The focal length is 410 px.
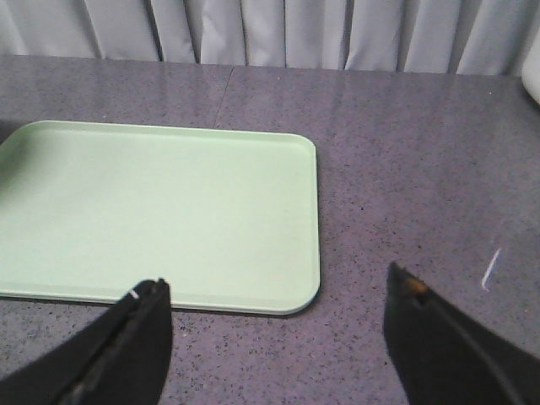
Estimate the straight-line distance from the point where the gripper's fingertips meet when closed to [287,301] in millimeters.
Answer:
237

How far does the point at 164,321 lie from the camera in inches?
4.33

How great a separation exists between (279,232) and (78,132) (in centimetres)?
30.9

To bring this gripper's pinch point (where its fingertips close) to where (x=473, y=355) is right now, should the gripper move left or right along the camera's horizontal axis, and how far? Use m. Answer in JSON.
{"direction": "right", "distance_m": 0.033}

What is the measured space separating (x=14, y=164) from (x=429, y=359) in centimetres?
51.7

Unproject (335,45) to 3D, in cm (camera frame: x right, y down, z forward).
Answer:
(11.1, -24.1, 68.1)

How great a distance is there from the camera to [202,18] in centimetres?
68.2

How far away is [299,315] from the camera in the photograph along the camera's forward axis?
13.33 inches

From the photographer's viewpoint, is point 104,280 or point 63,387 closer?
point 63,387

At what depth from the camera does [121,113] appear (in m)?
0.585

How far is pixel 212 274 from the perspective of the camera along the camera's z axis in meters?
0.367

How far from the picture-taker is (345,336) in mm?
325

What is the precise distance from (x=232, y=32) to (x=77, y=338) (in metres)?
0.674

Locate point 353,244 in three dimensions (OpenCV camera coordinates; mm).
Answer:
(82, 50, 400)

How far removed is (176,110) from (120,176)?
0.165 metres

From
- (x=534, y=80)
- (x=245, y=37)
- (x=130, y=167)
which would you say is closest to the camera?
(x=130, y=167)

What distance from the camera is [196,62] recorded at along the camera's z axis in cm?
73.0

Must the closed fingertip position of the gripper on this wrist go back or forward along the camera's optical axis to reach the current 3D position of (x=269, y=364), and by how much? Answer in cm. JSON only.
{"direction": "forward", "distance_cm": 19.1}

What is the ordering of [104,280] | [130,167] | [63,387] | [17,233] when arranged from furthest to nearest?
[130,167], [17,233], [104,280], [63,387]

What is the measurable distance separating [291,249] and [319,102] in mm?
301

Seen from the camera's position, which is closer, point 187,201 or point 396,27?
point 187,201

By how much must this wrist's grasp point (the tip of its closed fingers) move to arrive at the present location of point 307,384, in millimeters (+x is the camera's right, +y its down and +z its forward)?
(25, 104, 180)

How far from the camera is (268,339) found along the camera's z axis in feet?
1.057

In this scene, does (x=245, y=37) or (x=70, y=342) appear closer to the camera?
(x=70, y=342)

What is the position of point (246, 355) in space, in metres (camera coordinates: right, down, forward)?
(-0.015, 0.122, 0.312)

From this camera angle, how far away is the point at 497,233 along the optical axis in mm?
413

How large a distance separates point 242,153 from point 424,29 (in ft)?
1.234
